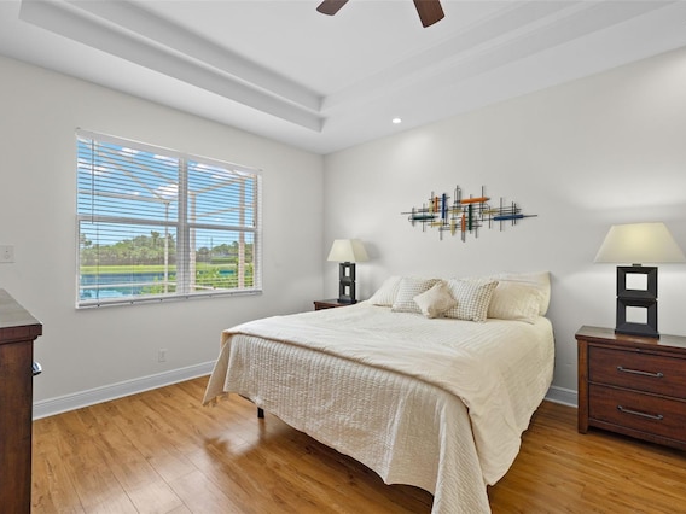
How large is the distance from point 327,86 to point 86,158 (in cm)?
215

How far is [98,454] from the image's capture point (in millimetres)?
2151

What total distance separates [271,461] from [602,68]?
3560mm

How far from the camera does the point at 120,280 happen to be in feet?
10.2

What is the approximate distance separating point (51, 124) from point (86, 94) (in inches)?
14.5

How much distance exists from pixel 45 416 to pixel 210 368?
51.1 inches

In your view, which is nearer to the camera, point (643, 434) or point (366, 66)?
point (643, 434)

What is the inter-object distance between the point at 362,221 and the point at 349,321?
6.44ft

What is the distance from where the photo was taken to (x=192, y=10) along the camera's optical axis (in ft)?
7.83

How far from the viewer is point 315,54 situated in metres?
2.87

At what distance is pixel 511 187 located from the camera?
3.16 m

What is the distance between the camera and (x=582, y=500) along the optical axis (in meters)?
1.68

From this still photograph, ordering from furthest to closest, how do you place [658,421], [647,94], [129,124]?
[129,124] > [647,94] > [658,421]

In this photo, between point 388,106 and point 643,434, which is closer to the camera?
point 643,434

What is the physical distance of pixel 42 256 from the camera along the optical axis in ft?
8.88

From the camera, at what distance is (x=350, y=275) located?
4.15 metres

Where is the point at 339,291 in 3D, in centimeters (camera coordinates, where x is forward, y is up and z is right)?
(426, -41, -3)

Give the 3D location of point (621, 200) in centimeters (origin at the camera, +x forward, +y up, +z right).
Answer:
(260, 42, 209)

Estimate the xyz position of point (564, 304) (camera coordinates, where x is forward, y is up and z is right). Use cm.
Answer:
(285, -39, 182)

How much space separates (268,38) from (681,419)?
3.65m

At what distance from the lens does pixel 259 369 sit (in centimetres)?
228

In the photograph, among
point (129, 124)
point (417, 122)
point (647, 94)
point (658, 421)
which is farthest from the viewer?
point (417, 122)

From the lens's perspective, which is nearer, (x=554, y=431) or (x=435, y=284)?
(x=554, y=431)
